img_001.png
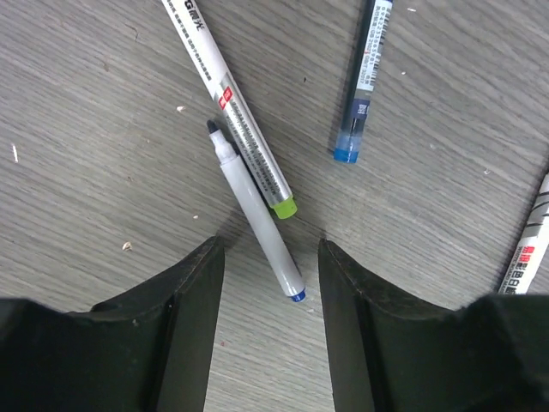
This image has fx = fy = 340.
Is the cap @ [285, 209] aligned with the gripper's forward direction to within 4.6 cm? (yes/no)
Yes.
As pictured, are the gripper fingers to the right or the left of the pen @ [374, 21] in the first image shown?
left
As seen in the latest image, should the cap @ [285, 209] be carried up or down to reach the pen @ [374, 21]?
up
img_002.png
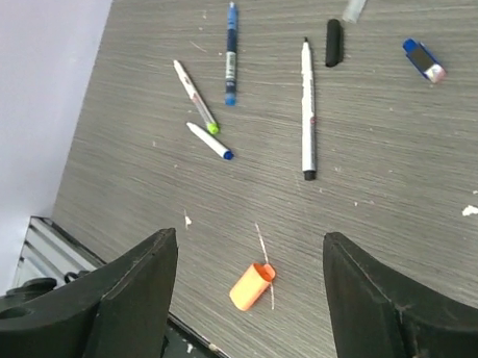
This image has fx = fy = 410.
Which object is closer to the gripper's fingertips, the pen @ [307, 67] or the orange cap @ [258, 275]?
orange cap
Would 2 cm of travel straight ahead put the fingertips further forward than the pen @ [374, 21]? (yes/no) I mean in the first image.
No.
